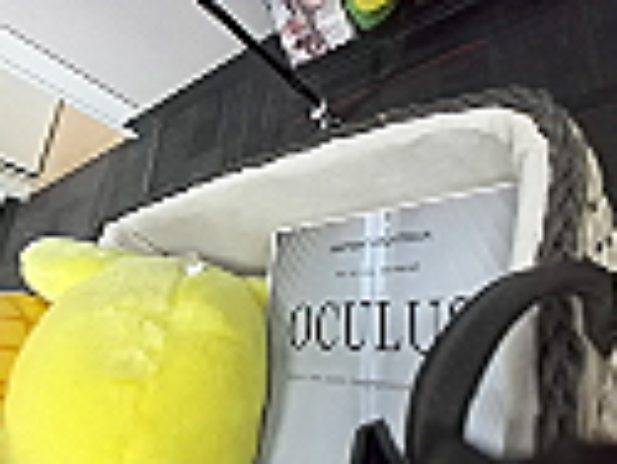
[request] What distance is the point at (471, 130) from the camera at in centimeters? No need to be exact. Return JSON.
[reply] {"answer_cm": 19}
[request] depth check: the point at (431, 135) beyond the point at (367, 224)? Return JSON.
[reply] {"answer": false}
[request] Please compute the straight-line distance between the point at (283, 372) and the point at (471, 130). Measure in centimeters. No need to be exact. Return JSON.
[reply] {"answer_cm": 18}
